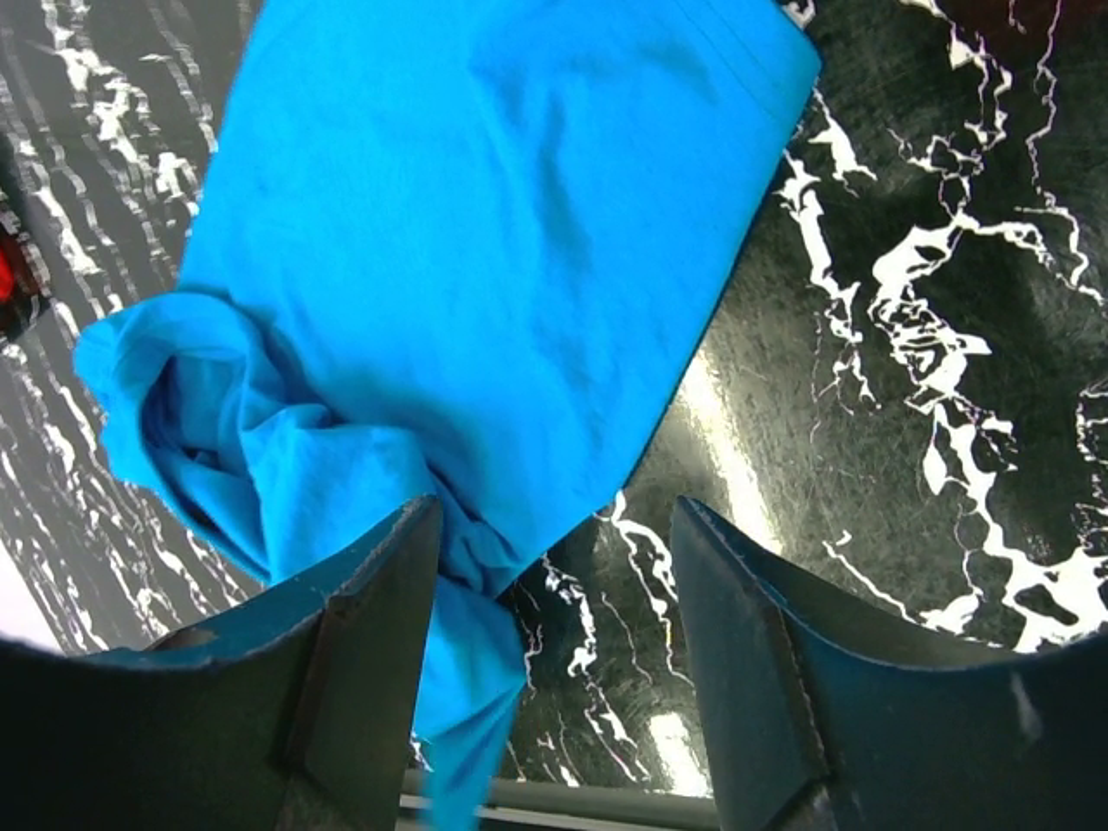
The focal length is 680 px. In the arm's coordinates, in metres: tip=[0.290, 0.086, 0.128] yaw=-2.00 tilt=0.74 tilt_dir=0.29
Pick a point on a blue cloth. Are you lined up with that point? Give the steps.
Blue cloth: at (478, 208)
Spot straight below the gripper: (724, 382)
Gap right in the image: about -0.101 m
Gap up in the image: about 0.059 m
Image right, in the arm's axes = (cos(yaw), sin(yaw)) = (cos(-2.00), sin(-2.00)) = (-0.416, -0.909)
Image up, in the arm's axes = (-sin(yaw), cos(yaw)) = (0.909, -0.416)
Move = gap right * image right + gap up * image up = -0.101 * (-0.416, -0.909) + 0.059 * (0.909, -0.416) = (0.096, 0.067) m
Target = tip + move = (0.290, 0.086) + (0.096, 0.067) = (0.386, 0.153) m
Distance to move = sqrt(0.096^2 + 0.067^2) = 0.117 m
Lined up (within 0.02 m)? 0.117 >= 0.02, so no
